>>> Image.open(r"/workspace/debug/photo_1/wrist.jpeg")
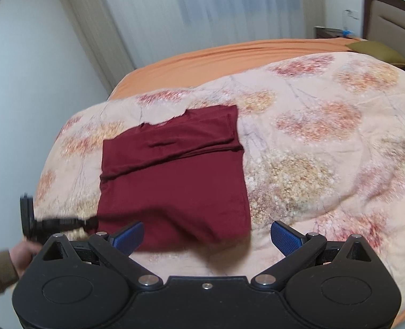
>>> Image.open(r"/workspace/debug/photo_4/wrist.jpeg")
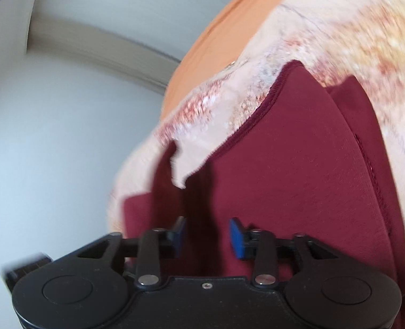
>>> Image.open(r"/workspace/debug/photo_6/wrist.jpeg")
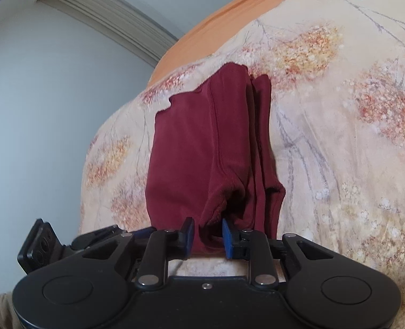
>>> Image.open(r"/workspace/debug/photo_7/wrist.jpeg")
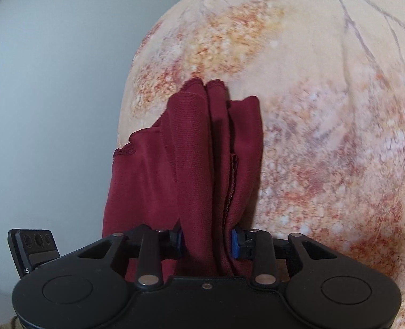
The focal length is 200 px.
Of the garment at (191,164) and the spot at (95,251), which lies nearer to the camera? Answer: The spot at (95,251)
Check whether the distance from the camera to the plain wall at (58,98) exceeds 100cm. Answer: No
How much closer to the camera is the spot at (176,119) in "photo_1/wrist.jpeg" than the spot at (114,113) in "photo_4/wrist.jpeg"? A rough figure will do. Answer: 133cm
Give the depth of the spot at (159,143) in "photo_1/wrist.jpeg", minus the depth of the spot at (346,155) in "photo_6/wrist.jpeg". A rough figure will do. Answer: 42cm
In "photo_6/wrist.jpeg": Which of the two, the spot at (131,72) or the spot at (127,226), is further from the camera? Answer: The spot at (131,72)
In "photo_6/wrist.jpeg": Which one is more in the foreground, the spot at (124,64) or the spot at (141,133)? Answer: The spot at (141,133)
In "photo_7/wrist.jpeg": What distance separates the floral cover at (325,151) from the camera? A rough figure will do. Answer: 11cm
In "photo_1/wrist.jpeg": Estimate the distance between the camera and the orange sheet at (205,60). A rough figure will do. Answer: 119cm
